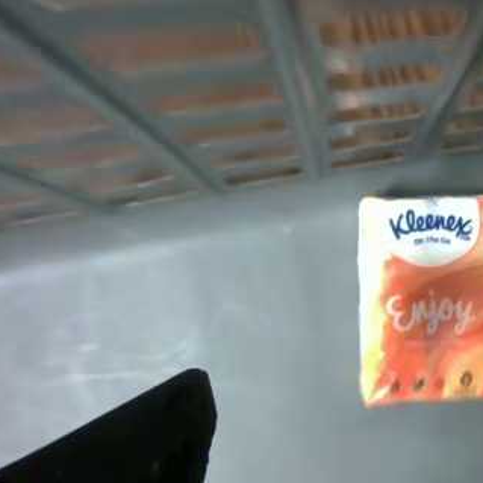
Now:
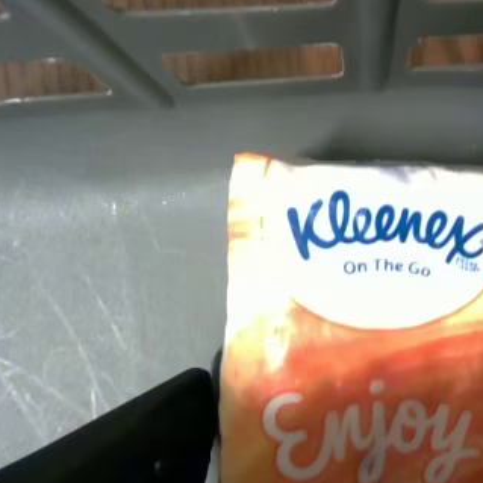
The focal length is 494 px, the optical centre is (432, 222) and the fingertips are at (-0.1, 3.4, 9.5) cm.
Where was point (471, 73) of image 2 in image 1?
[458, 152]
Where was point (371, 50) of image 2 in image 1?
[421, 142]
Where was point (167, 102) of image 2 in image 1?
[321, 176]
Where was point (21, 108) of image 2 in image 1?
[258, 186]
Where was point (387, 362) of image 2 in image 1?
[435, 281]
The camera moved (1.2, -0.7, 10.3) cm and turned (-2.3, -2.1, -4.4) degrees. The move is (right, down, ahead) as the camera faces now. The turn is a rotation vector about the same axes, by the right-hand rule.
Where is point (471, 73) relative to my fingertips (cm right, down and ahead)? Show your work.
In image 1: (458, 152)
Lens distortion: small
With the camera's turn undone = (458, 152) rotated by (2.3, 2.1, 4.4) degrees = (483, 134)
Shift in y = 134 - 73 = 61 px
Pixels from centre = 134 - 222 = -88 px
Depth = (focal length * move down - pixels from centre * move ahead) / shift = (494 * (-0.7) - (-88) * 10.3) / 61 = (-345.8 - (-906.4)) / 61 = 560.6 / 61 = 9.2 cm
Right of the camera = (x - centre x) * depth / focal length = (471 - 432) * 9.2 / 494 = 0.7 cm
Down from the camera = (y - centre y) * depth / focal length = (73 - 222) * 9.2 / 494 = -2.8 cm
From the fingertips = (right, down, depth) - fingertips = (0.7, -2.8, 9.2) - (-0.1, 3.4, 9.5) = (0.8, -6.2, -0.3) cm
If I closed now, would that point be between the fingertips? no
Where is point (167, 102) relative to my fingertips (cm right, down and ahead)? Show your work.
In image 1: (321, 176)
Lens distortion: small
With the camera's turn undone = (321, 176) rotated by (2.3, 2.1, 4.4) degrees = (344, 149)
Shift in x = 344 - 167 = 177 px
Pixels from centre = 344 - 432 = -88 px
Depth = (focal length * move right - pixels from centre * move ahead) / shift = (494 * 1.2 - (-88) * 10.3) / 177 = (592.8 - (-906.4)) / 177 = 1499.2 / 177 = 8.5 cm
Right of the camera = (x - centre x) * depth / focal length = (167 - 432) * 8.5 / 494 = -4.6 cm
Down from the camera = (y - centre y) * depth / focal length = (102 - 222) * 8.5 / 494 = -2.1 cm
From the fingertips = (right, down, depth) - fingertips = (-4.6, -2.1, 8.5) - (-0.1, 3.4, 9.5) = (-4.5, -5.5, -1.0) cm
If I closed now, would that point be between the fingertips? no
